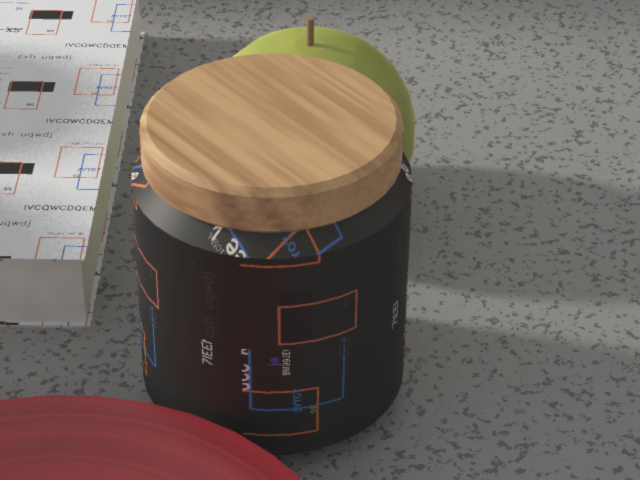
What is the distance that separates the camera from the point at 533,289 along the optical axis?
61.7cm

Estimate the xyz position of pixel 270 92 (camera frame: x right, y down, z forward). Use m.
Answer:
(-0.014, -0.043, 0.531)

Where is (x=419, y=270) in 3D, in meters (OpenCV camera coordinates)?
(0.034, 0.010, 0.625)

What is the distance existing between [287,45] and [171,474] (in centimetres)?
16.3

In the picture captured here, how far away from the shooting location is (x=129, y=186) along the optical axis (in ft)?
2.180

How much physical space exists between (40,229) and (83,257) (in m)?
0.022

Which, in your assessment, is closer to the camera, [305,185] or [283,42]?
[305,185]

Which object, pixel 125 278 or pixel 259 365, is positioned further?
pixel 125 278

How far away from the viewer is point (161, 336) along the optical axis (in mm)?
535

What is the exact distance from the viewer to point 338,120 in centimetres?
51.9

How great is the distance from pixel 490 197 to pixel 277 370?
0.543 ft

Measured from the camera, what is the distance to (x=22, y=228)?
0.595 meters

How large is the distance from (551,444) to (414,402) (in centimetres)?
4.5

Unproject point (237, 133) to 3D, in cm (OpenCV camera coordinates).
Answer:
(-2.3, -3.0, 51.3)

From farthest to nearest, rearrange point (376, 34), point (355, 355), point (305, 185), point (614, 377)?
1. point (376, 34)
2. point (614, 377)
3. point (355, 355)
4. point (305, 185)

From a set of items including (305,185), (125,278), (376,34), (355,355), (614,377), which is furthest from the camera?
(376,34)

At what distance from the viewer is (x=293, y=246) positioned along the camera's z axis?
0.500 metres

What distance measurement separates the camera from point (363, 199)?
50.4 cm

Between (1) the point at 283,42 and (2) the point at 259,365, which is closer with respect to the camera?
(2) the point at 259,365

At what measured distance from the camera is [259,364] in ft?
1.710

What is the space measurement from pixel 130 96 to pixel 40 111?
0.066 metres

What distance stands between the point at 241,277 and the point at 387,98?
0.231ft

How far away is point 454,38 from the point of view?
75.4 centimetres
